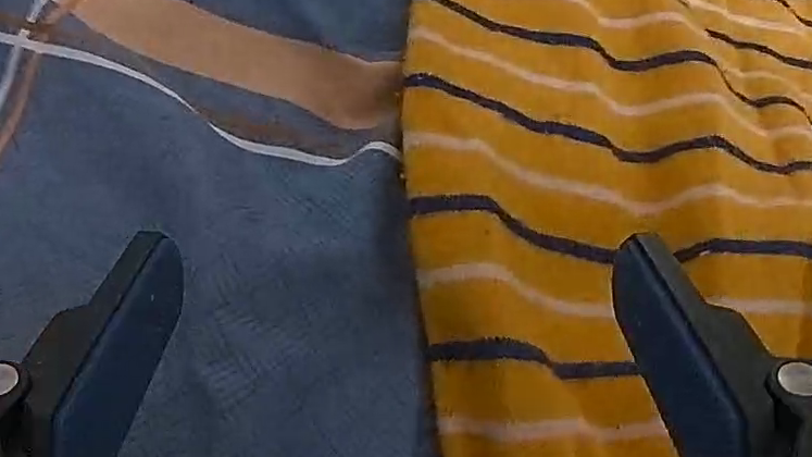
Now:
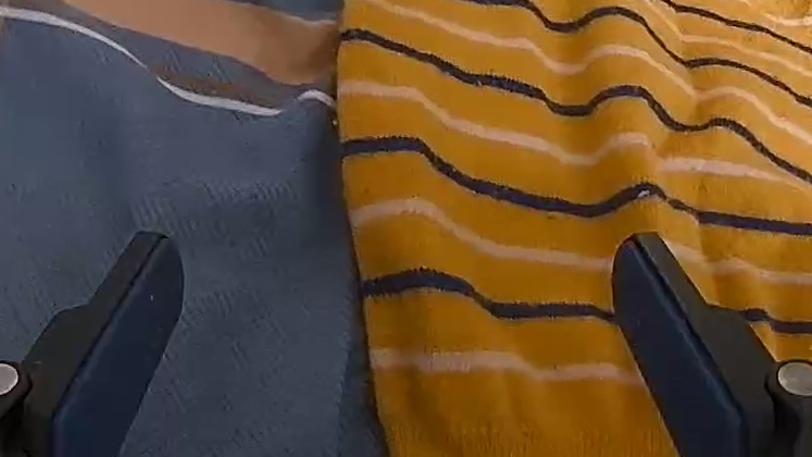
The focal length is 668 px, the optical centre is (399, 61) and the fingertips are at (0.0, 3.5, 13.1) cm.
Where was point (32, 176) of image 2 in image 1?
[78, 229]
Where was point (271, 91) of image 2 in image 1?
[330, 138]
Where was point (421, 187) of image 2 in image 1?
[492, 250]
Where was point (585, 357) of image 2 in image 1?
[645, 415]
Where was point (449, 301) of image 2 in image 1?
[523, 371]
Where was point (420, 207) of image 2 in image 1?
[491, 271]
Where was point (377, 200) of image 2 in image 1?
[447, 263]
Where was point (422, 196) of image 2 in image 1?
[494, 259]
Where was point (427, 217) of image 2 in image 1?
[499, 281]
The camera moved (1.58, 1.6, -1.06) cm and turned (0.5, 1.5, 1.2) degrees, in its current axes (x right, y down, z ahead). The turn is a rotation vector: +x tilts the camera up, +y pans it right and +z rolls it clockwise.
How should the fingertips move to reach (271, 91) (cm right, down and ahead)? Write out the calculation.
In image 1: (330, 138)
Lens distortion: small
Without the rotation = (330, 138) rotated by (-0.5, -1.5, -1.2) degrees = (314, 146)
Shift in y = 146 - 91 = 55 px
Pixels from centre = 146 - 61 = 85 px
Depth = (focal length × move down - pixels from centre × move ahead) / shift = (668 × 1.6 - 85 × (-1.06)) / 55 = (1068.8 - (-90.1)) / 55 = 1158.9 / 55 = 21.1 cm
Right of the camera = (x - centre x) × depth / focal length = (271 - 399) × 21.1 / 668 = -4.0 cm
Down from the camera = (y - centre y) × depth / focal length = (91 - 61) × 21.1 / 668 = 0.9 cm
Offset = (right, down, depth) - fingertips = (-4.0, 0.9, 21.1) - (0.0, 3.5, 13.1) = (-4.0, -2.6, 8.0) cm
Between the fingers? no
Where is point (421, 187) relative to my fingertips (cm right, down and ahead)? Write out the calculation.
In image 1: (492, 250)
Lens distortion: small
Without the rotation = (492, 250) rotated by (-0.5, -1.5, -1.2) degrees = (478, 254)
Shift in y = 254 - 187 = 67 px
Pixels from centre = 254 - 61 = 193 px
Depth = (focal length × move down - pixels from centre × move ahead) / shift = (668 × 1.6 - 193 × (-1.06)) / 67 = (1068.8 - (-204.58)) / 67 = 1273.38 / 67 = 19.0 cm
Right of the camera = (x - centre x) × depth / focal length = (421 - 399) × 19.0 / 668 = 0.6 cm
Down from the camera = (y - centre y) × depth / focal length = (187 - 61) × 19.0 / 668 = 3.6 cm
Offset = (right, down, depth) - fingertips = (0.6, 3.6, 19.0) - (0.0, 3.5, 13.1) = (0.6, 0.1, 5.9) cm
Between the fingers? no
